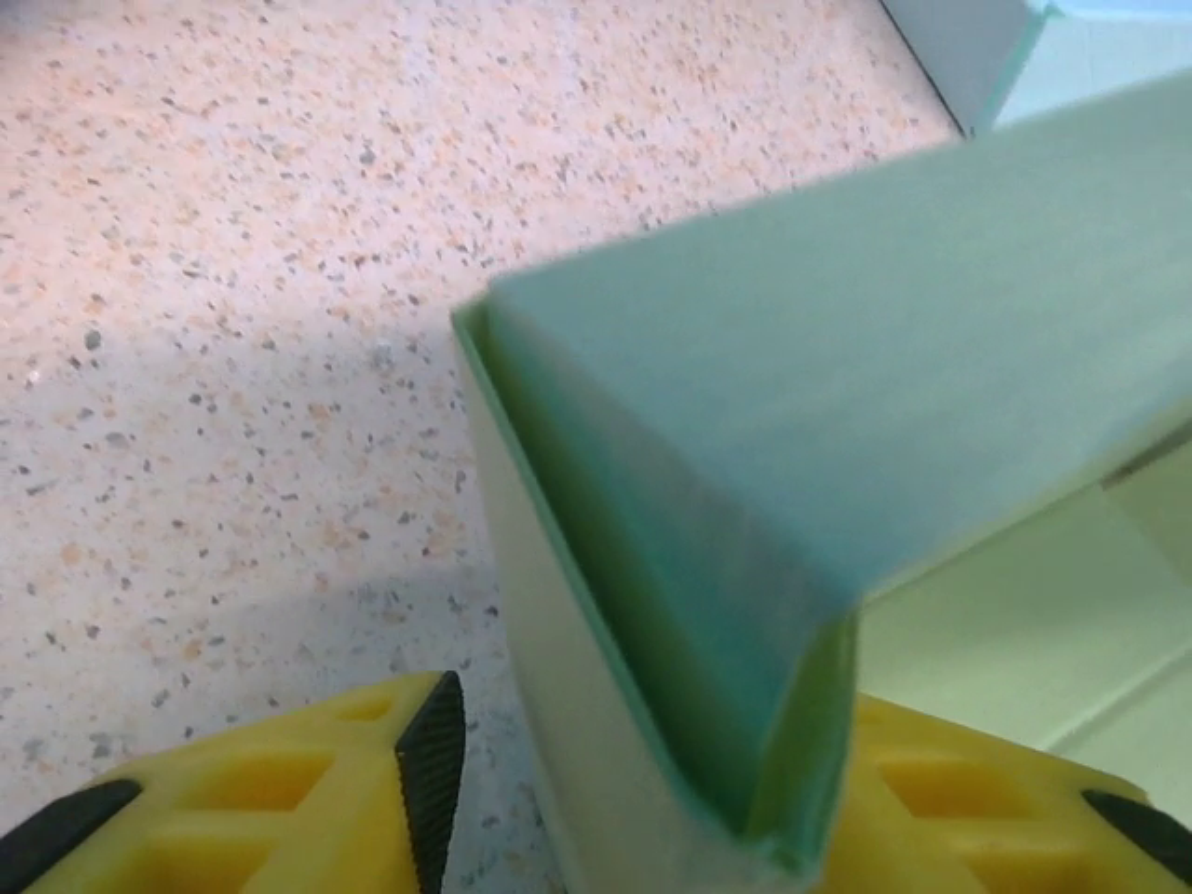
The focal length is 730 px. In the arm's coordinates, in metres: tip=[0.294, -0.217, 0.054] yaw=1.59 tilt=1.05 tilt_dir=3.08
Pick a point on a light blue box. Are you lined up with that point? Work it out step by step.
Light blue box: pixel (1002, 60)
Spot straight below the gripper: (572, 764)
Gap right in the image ≈ 0.123 m
Gap up in the image ≈ 0.198 m
Image right, in the arm's axes = (cos(yaw), sin(yaw)) = (cos(1.59), sin(1.59)) = (-0.019, 1.000)
Image up, in the arm's axes = (-sin(yaw), cos(yaw)) = (-1.000, -0.019)
Move = gap right * image right + gap up * image up = 0.123 * (-0.019, 1.000) + 0.198 * (-1.000, -0.019) = (-0.200, 0.119) m
Target = tip + move = (0.294, -0.217) + (-0.200, 0.119) = (0.094, -0.098) m
Length of the move = sqrt((-0.200)^2 + 0.119^2) = 0.233 m
Lined up (within 0.02 m)? 0.233 >= 0.02, so no
